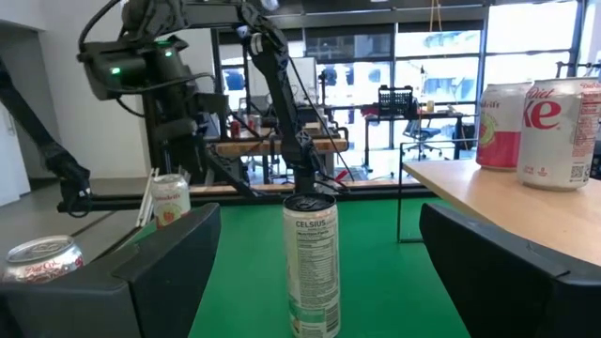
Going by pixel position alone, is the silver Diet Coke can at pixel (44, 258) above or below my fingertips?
below

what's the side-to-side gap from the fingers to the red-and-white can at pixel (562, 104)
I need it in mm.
right: 269 millimeters

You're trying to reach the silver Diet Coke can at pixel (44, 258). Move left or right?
left

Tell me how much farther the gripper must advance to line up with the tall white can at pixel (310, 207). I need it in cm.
15.0 centimeters

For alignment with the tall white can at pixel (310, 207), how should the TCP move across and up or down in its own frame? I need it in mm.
left: 1 millimeter; down: 74 millimeters

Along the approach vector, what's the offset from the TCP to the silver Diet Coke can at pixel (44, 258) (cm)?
15.8 centimeters

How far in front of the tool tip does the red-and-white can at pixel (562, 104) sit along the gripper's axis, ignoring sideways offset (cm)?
23.0 centimeters

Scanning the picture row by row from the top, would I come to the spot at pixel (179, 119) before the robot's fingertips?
yes

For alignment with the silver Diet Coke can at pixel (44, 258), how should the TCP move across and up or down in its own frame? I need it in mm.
left: 268 millimeters; down: 138 millimeters

